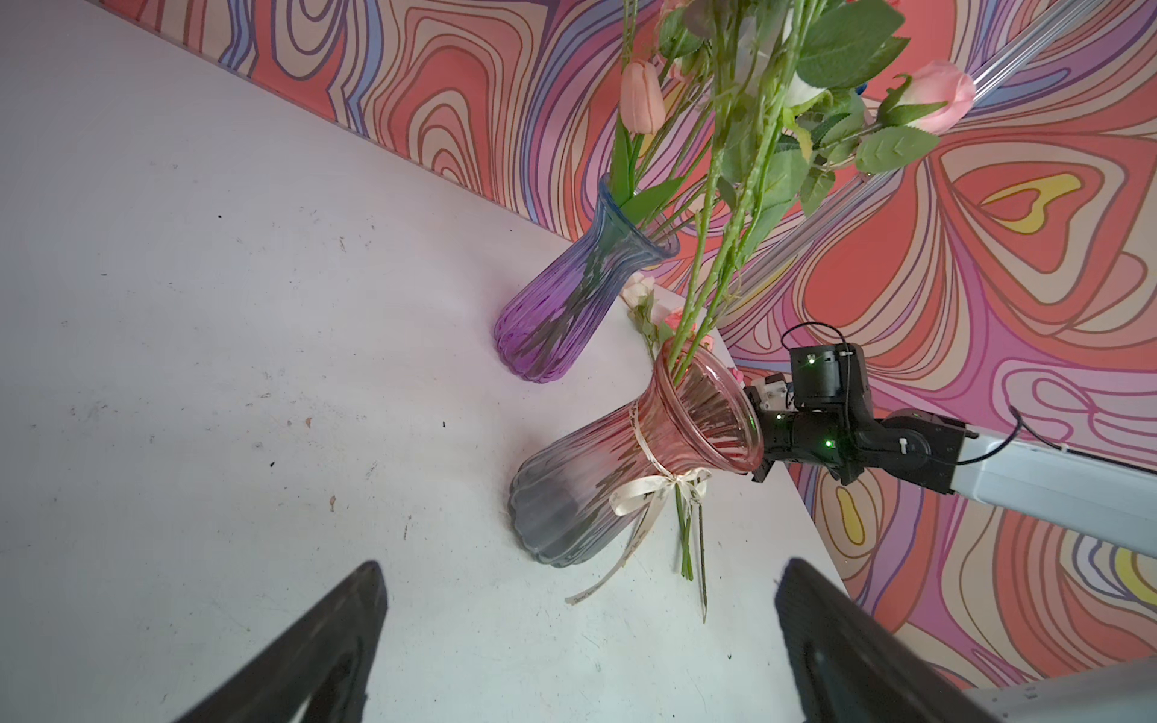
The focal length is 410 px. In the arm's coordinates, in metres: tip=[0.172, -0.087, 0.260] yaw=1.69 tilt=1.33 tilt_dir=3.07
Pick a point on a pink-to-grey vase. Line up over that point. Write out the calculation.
Pink-to-grey vase: at (625, 463)
Spot straight below the gripper: (308, 719)
Offset right in the picture ≈ 0.121 m
Offset up in the picture ≈ 0.128 m
Picture right, in the arm's axes = (cos(yaw), sin(yaw)) = (cos(1.69), sin(1.69)) = (-0.119, 0.993)
Picture up, in the arm's axes = (-sin(yaw), cos(yaw)) = (-0.993, -0.119)
Move = offset right × picture right + offset up × picture up = 0.121 × (-0.119, 0.993) + 0.128 × (-0.993, -0.119) = (-0.142, 0.105) m
Goal = tip + move = (0.172, -0.087) + (-0.142, 0.105) = (0.030, 0.018) m
Distance to move = √((-0.142)² + 0.105²) = 0.177 m
Lined up to begin with (within 0.02 m)? 0.177 ≥ 0.02, so no
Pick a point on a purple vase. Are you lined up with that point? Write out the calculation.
Purple vase: at (562, 301)
Spot straight below the gripper: (308, 719)
Offset right in the picture ≈ 0.083 m
Offset up in the picture ≈ 0.311 m
Picture right, in the arm's axes = (cos(yaw), sin(yaw)) = (cos(1.69), sin(1.69)) = (-0.119, 0.993)
Picture up, in the arm's axes = (-sin(yaw), cos(yaw)) = (-0.993, -0.119)
Move = offset right × picture right + offset up × picture up = 0.083 × (-0.119, 0.993) + 0.311 × (-0.993, -0.119) = (-0.319, 0.045) m
Goal = tip + move = (0.172, -0.087) + (-0.319, 0.045) = (-0.147, -0.042) m
Distance to move = √((-0.319)² + 0.045²) = 0.322 m
Lined up (within 0.02 m)? 0.322 ≥ 0.02, so no
